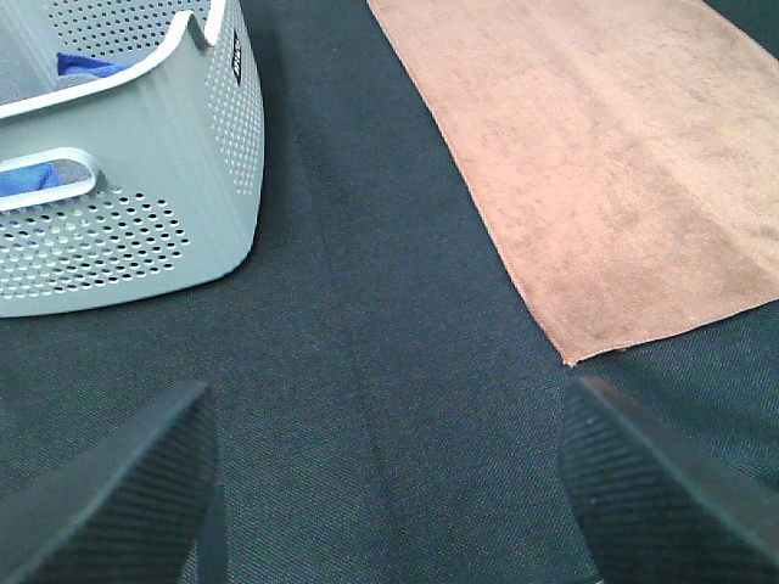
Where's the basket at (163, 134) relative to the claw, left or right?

Left for the basket at (163, 134).

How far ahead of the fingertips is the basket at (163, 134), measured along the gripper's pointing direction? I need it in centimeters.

23.2 centimeters or so.

